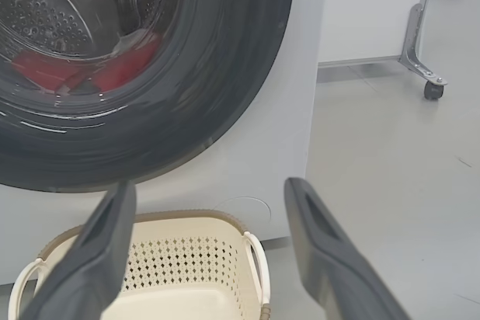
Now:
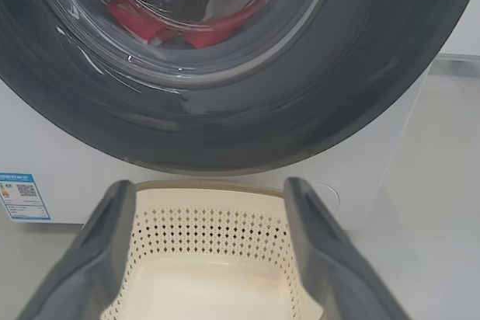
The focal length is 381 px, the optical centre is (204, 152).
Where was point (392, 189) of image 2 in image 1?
[324, 190]
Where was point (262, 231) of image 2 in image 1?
[203, 253]
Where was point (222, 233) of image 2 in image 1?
[165, 263]
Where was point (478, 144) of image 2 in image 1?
[395, 136]
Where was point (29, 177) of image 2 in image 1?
out of view
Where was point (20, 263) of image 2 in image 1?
out of view
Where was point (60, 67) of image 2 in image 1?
out of view
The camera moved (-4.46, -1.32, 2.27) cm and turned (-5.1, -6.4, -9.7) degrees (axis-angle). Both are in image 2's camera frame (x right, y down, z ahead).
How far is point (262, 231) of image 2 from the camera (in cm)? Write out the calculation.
Match in image 1: (203, 253)
Lens distortion: small
Corrected for the turn = (203, 253) rotated by (5.1, 6.4, 9.7) degrees = (231, 220)
Shift in x = 231 − 262 = -31 px
Pixels from centre = 231 − 204 = 27 px
Depth = (focal length × move right − pixels from centre × move ahead) / shift = (381 × (-4.46) − 27 × 2.27) / (-31) = (-1699.26 − 61.29) / (-31) = -1760.55 / (-31) = 56.8 cm
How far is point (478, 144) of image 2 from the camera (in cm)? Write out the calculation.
Match in image 1: (395, 136)
Lens distortion: too large to triangulate
Depth ≈ 89.9 cm
